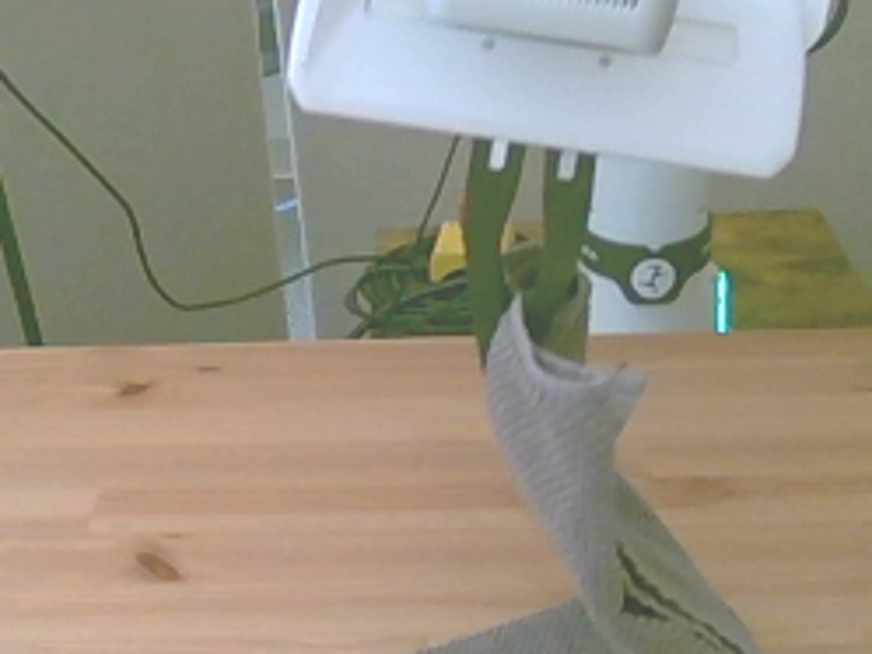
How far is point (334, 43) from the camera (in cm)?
52.6
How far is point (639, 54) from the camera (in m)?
0.513
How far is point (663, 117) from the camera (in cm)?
51.8
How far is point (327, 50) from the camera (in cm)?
52.7
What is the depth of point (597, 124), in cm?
52.2
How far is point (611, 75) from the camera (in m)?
0.516
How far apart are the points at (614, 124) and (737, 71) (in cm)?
4.9
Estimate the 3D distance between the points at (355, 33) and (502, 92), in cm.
6.1
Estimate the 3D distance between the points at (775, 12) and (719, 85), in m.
0.032
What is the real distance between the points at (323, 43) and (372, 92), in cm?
2.6
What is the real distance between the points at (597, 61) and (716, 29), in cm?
4.6
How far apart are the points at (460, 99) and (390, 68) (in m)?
0.030
